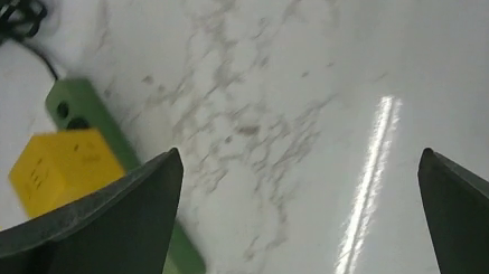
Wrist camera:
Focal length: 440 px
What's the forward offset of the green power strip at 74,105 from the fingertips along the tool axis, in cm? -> 19.8 cm
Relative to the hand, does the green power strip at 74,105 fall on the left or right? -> left
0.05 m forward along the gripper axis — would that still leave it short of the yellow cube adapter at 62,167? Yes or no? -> yes
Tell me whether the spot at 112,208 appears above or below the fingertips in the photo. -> below
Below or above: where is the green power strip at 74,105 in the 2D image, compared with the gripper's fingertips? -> above
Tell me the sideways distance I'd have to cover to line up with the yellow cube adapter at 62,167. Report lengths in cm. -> left 19.4 cm
